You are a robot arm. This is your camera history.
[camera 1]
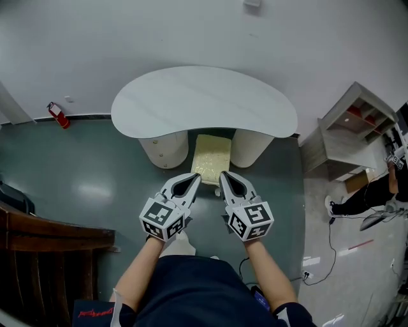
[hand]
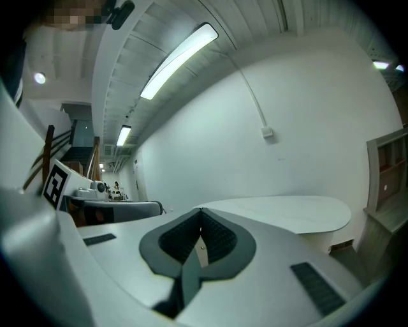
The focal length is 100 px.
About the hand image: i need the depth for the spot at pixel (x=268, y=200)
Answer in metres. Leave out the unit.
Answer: 0.7
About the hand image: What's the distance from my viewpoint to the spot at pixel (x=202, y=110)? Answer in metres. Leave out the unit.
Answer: 1.2
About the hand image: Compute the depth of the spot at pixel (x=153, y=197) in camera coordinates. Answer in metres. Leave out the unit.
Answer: 2.2
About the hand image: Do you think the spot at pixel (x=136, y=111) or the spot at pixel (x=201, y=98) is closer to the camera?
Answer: spot at pixel (x=201, y=98)
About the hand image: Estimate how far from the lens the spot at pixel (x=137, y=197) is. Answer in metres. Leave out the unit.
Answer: 3.2
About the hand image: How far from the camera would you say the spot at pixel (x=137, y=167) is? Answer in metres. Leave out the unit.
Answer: 2.9
